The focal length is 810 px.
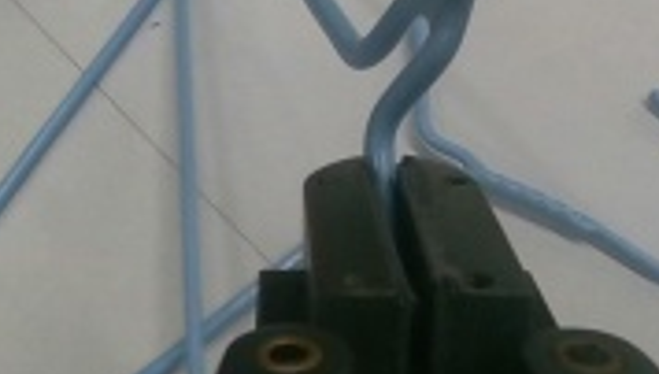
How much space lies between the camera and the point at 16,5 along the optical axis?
10.12 inches

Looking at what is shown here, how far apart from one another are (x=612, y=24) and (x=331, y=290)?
0.711ft

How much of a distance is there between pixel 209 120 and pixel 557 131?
0.104 m

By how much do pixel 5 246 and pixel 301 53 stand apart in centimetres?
10.4

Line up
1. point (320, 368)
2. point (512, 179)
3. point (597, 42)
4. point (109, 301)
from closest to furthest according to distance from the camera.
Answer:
1. point (320, 368)
2. point (109, 301)
3. point (512, 179)
4. point (597, 42)

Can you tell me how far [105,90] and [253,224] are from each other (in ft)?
0.212

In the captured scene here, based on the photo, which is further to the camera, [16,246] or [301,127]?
[301,127]

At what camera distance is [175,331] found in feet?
0.678

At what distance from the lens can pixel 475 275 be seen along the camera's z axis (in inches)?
3.11

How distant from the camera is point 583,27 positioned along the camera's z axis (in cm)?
26.2

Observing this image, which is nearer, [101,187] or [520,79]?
[101,187]

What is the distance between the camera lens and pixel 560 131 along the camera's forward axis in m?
0.242

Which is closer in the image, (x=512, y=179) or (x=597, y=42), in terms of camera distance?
(x=512, y=179)

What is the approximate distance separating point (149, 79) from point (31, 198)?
5.1 cm

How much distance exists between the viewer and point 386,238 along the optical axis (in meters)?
0.088

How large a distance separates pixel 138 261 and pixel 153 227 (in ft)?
0.034

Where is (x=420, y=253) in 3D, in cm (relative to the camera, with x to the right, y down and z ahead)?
(0.9, 0.7, 8.4)

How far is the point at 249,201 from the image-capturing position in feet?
0.741

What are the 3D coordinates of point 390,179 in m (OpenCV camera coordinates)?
(0.008, -0.001, 0.110)

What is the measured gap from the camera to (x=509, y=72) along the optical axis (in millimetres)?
252

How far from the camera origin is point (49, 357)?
0.202 m

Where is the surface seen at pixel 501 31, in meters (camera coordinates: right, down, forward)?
(0.055, -0.050, 0.260)

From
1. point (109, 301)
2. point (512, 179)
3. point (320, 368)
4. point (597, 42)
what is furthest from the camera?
point (597, 42)
